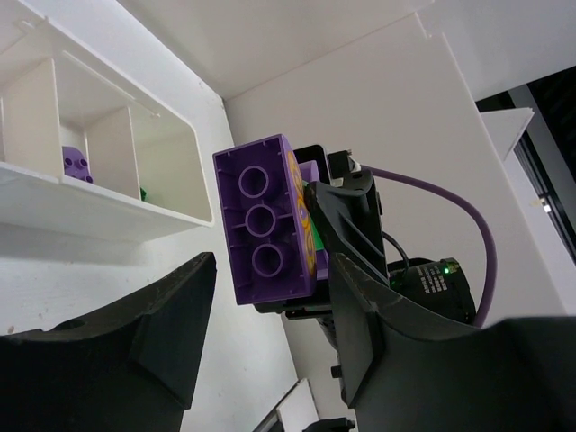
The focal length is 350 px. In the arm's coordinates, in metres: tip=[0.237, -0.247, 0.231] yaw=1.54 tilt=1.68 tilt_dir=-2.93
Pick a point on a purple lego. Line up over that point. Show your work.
Purple lego: at (265, 213)
Where the gripper would land: (276, 259)
Error right in the picture ≈ -0.017 m
Error up in the picture ≈ 0.009 m
Picture right, in the arm's axes = (cos(yaw), sin(yaw)) = (cos(1.54), sin(1.54)) = (0.031, 1.000)
Picture up, in the arm's axes = (-sin(yaw), cos(yaw)) = (-1.000, 0.031)
Move = error right * picture right + error up * picture up = -0.017 * (0.031, 1.000) + 0.009 * (-1.000, 0.031) = (-0.010, -0.017) m
Target = tip + move = (0.237, -0.247) + (-0.010, -0.017) = (0.227, -0.264) m
Length of the move = sqrt((-0.010)^2 + (-0.017)^2) = 0.01972 m
Lined up before the move (within 0.02 m)? 0.01972 < 0.02, so yes
